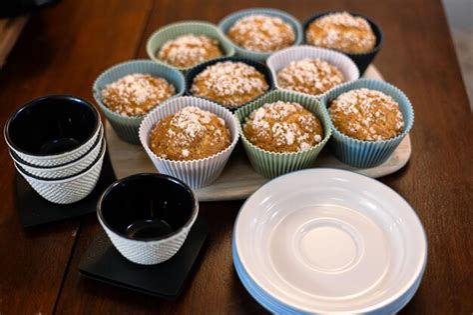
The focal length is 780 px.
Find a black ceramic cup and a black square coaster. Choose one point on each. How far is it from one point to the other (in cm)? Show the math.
Black ceramic cup: pixel (148, 216), depth ≈ 57.8 cm
Black square coaster: pixel (143, 274), depth ≈ 55.0 cm
Difference across the image ≈ 3.9 cm
Depth difference = 57.8 − 55.0 = 2.8 cm
Distance = √(difference across the image² + depth difference²) = √(3.9² + 2.8²) = 4.8 cm
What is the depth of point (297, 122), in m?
0.633
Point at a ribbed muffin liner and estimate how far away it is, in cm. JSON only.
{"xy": [192, 167], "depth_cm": 60.4}
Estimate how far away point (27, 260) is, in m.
0.573
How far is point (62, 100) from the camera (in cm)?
60.3
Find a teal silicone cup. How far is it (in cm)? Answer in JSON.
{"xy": [287, 158], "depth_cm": 61.6}
